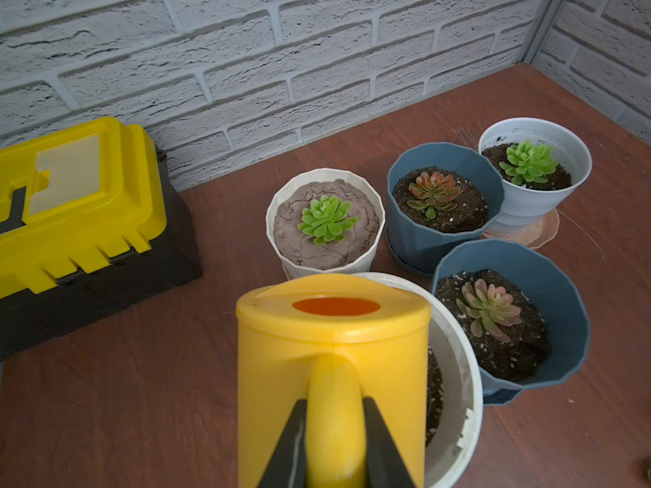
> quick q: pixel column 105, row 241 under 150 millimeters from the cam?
no
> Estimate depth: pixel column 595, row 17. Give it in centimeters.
Somewhere near 52.6 centimeters.
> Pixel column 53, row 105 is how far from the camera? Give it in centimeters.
39.4 centimeters.
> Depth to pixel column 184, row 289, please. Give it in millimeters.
Roughly 427 millimeters from the viewpoint.
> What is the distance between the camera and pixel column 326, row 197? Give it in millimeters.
333 millimeters.
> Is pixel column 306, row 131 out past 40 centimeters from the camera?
yes
